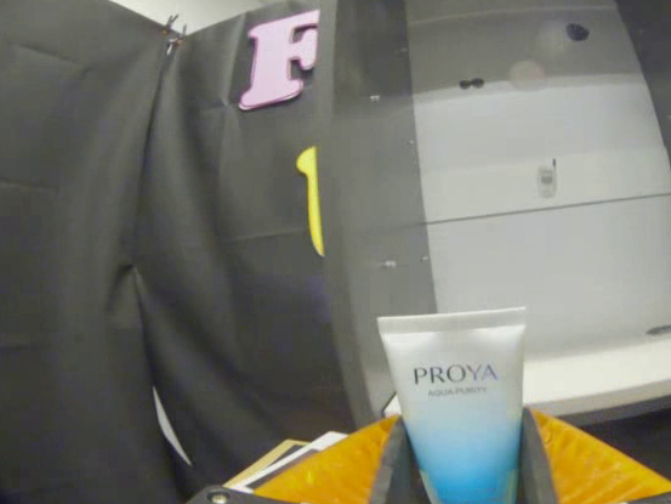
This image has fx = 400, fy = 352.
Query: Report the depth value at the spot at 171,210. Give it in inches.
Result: 37 in.
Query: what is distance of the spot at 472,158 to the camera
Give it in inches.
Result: 19 in.
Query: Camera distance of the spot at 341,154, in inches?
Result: 10 in.
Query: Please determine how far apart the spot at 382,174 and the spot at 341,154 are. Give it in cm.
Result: 10 cm.
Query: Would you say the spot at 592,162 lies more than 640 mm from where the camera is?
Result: No.
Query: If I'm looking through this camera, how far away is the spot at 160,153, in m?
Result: 0.97 m.
